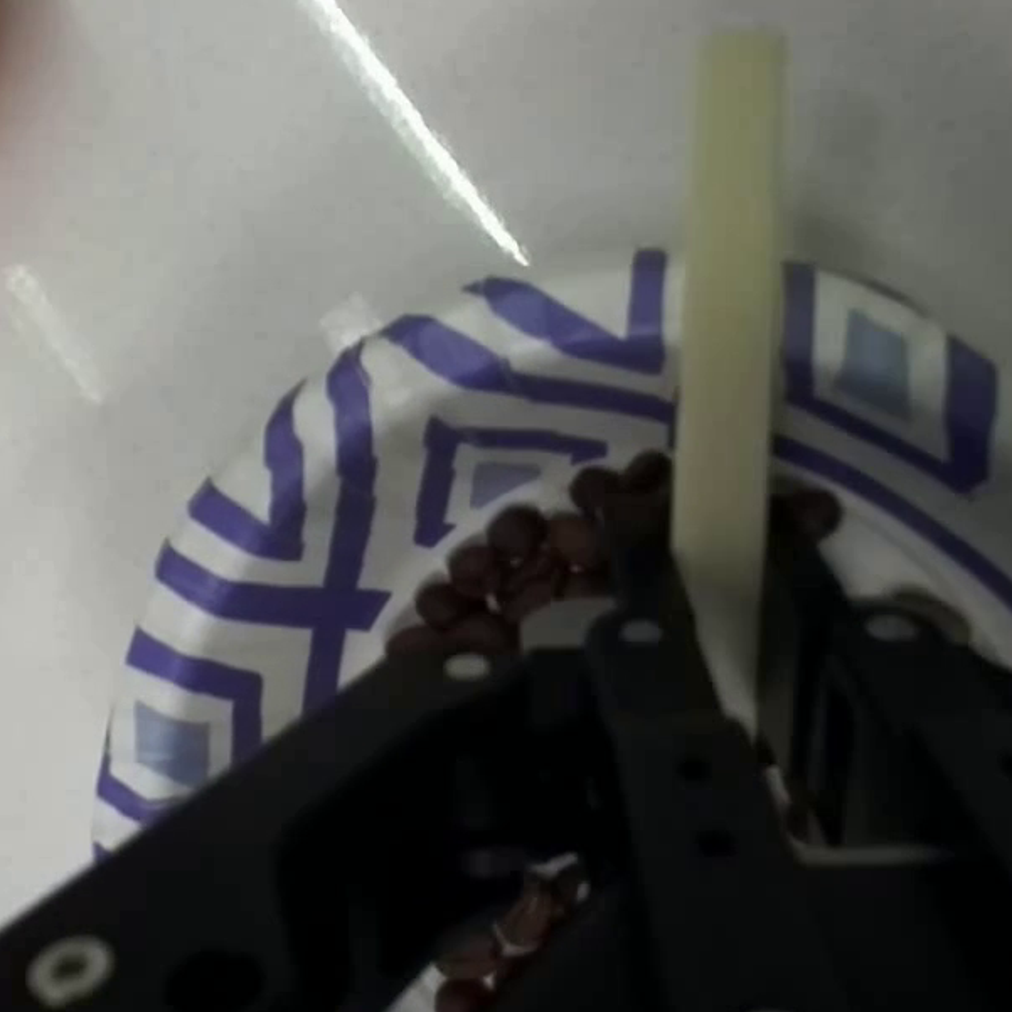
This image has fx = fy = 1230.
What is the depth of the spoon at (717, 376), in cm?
14.9
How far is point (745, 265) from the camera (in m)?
0.153
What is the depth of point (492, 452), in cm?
17.9
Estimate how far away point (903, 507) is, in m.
0.171
